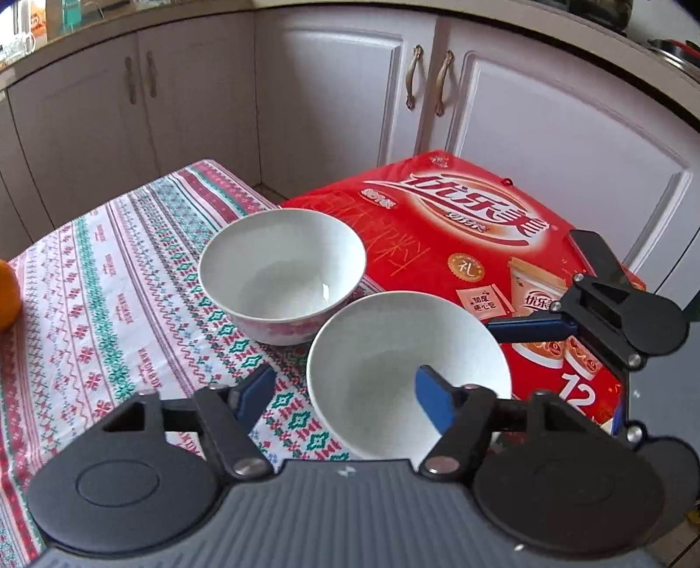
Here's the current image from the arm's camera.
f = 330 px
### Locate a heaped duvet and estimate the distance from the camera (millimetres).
I can't tell, because I don't see any heaped duvet.

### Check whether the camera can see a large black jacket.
No.

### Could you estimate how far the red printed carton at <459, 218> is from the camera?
366 millimeters.

